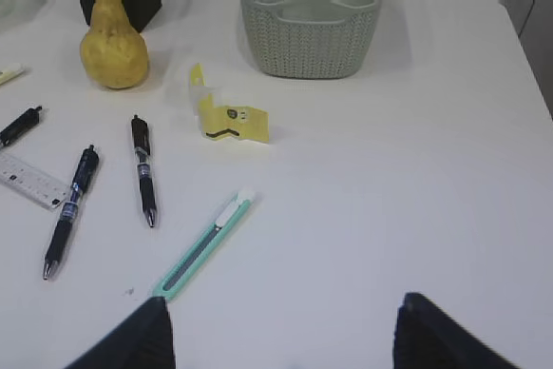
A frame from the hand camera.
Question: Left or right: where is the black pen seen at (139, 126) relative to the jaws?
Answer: left

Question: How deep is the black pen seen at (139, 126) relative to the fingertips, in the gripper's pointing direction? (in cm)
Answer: 36.9

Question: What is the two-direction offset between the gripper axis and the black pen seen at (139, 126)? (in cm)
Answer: left 13.7, down 4.5

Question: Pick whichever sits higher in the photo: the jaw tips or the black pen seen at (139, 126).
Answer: the black pen seen at (139, 126)

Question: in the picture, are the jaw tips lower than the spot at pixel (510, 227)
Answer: yes

